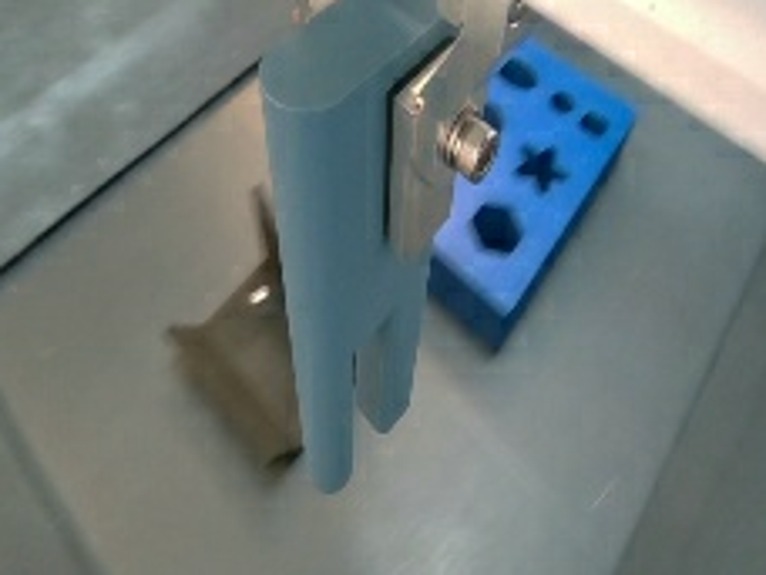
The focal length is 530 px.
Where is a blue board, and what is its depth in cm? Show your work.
Pixel: (562, 132)
Endpoints: (440, 300), (580, 74)
Apparent span = √((580 - 440)² + (300 - 74)²) = 266 px
Physical span ≈ 23.0 cm
Depth = focal length × physical span / apparent span = 530 × 23.0 / 266 = 45.8 cm
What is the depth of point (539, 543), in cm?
36.8
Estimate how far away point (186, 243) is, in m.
0.485
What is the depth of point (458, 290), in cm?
42.3
